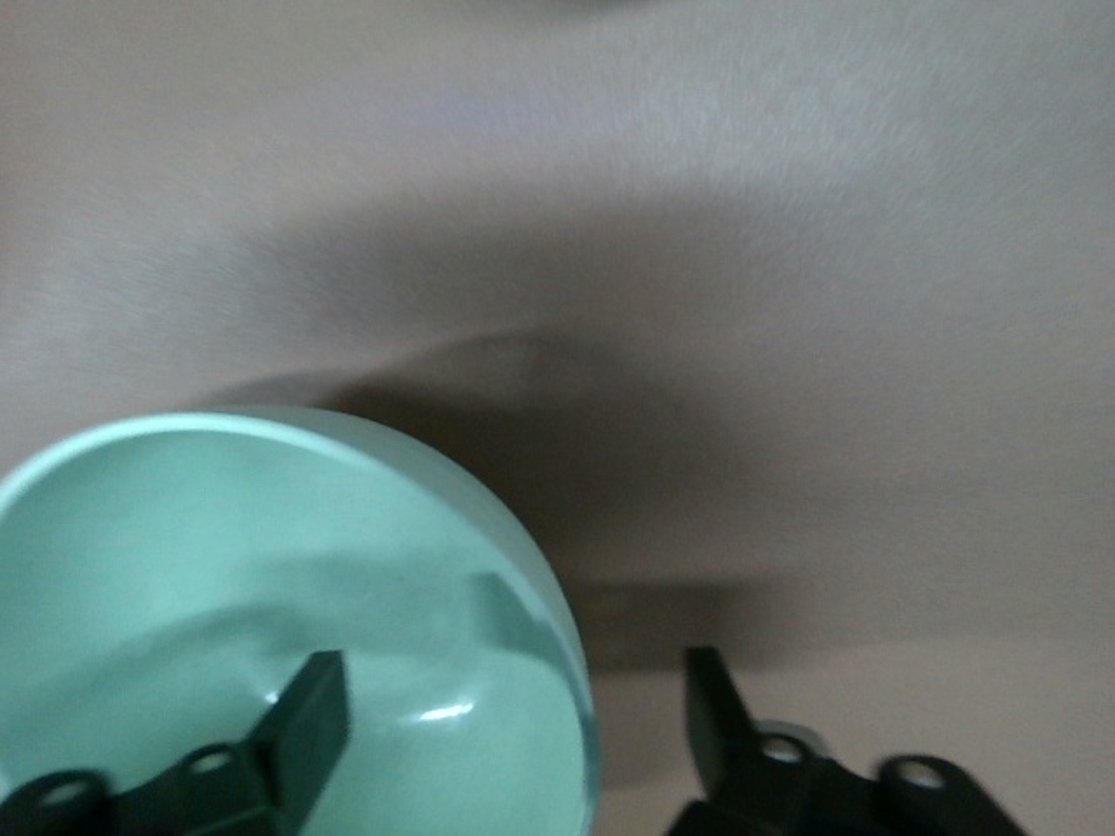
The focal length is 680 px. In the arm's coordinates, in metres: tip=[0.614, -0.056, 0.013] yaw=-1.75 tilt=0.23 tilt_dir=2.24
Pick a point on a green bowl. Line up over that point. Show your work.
Green bowl: at (244, 573)
Going straight down, the gripper lands at: (527, 634)
Offset right in the image ≈ -0.078 m
Offset up in the image ≈ 0.013 m
Image right, in the arm's axes = (cos(yaw), sin(yaw)) = (cos(-1.75), sin(-1.75)) = (-0.178, -0.984)
Image up, in the arm's axes = (-sin(yaw), cos(yaw)) = (0.984, -0.178)
Move = offset right × image right + offset up × image up = -0.078 × (-0.178, -0.984) + 0.013 × (0.984, -0.178) = (0.027, 0.074) m
Goal = tip + move = (0.614, -0.056) + (0.027, 0.074) = (0.641, 0.018) m
Distance to move = √(0.027² + 0.074²) = 0.079 m
Lined up already (within 0.02 m)? 0.079 ≥ 0.02, so no
